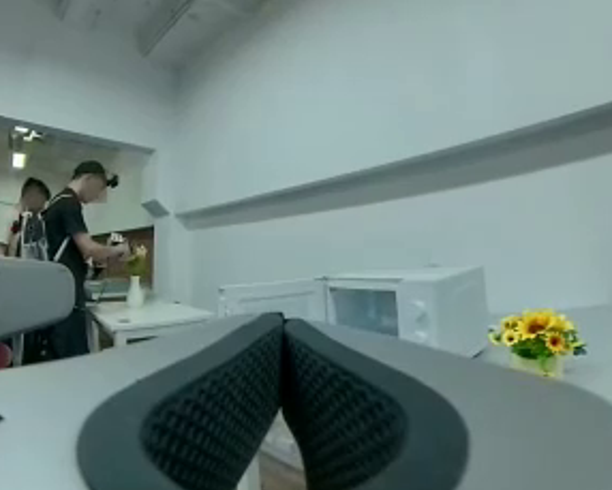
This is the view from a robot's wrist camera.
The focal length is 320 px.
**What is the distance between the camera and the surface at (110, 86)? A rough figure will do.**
254 centimeters.

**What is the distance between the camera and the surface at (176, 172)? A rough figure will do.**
302 centimeters.

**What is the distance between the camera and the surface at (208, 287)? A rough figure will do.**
290 centimeters.

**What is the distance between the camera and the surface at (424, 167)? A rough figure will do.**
151 centimeters.

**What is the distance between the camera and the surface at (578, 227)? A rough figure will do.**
108 centimeters.

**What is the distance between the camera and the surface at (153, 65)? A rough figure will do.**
283 centimeters.

